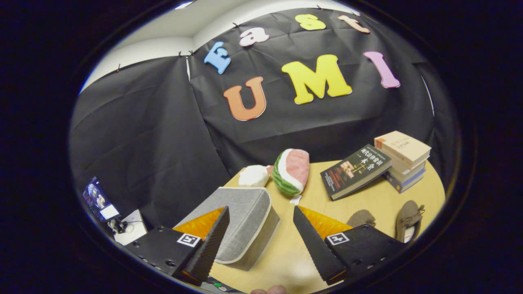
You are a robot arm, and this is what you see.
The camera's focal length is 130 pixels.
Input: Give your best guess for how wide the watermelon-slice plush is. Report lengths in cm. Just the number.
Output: 14.5
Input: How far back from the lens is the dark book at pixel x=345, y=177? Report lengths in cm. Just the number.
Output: 41.6
